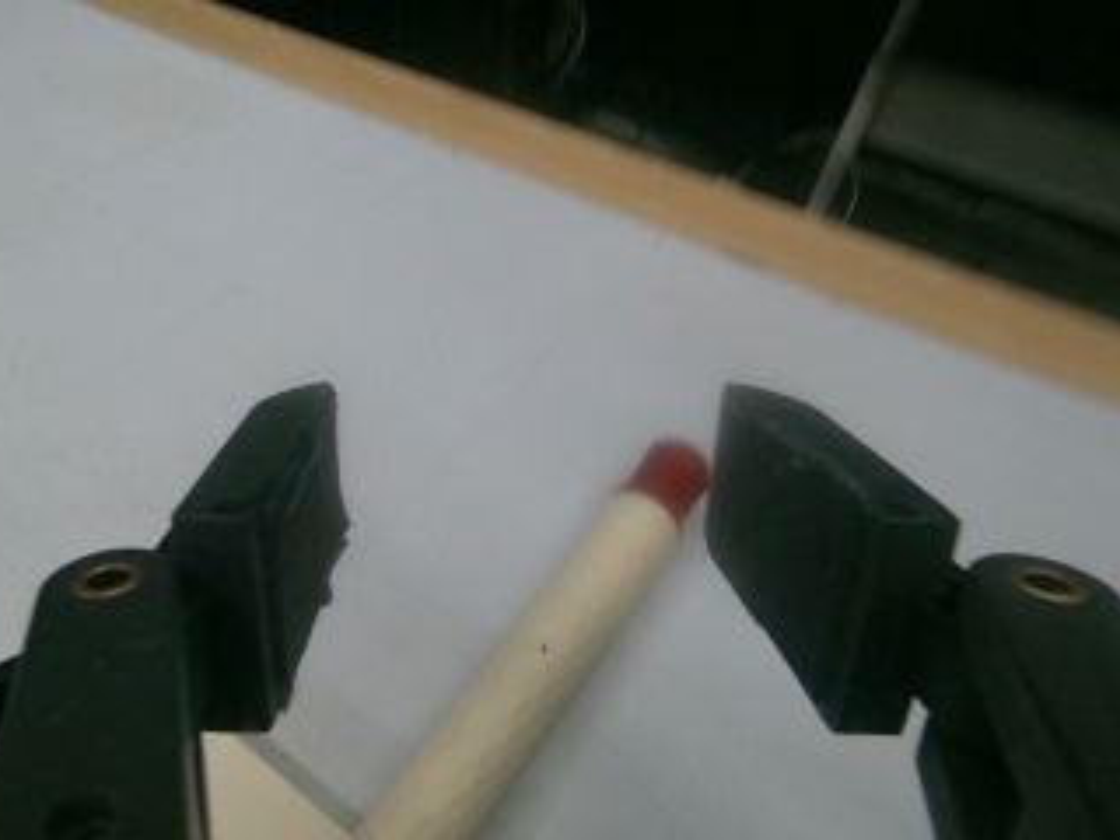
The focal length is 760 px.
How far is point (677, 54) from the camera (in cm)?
169.4
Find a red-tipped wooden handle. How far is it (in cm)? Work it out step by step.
Location: (547, 659)
Endpoints: (512, 630), (582, 683)
Apparent span = √((582 - 512)² + (683 - 630)²) = 88 px
Physical span ≈ 2.2 cm
Distance = focal length × physical span / apparent span = 760 × 2.2 / 88 = 19.0 cm
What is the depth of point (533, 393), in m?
0.277
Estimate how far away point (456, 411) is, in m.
0.269
